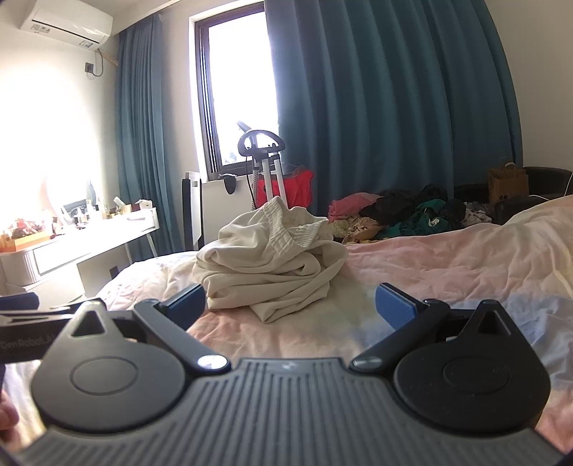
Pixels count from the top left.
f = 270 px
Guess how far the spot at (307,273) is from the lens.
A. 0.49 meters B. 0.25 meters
A
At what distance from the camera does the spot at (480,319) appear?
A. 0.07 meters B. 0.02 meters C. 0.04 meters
A
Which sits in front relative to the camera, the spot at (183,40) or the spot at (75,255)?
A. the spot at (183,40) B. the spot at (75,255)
B
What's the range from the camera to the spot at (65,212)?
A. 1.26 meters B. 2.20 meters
A
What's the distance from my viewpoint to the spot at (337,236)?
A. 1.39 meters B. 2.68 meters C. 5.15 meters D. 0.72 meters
A
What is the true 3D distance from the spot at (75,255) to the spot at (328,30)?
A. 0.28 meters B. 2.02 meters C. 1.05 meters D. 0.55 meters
B
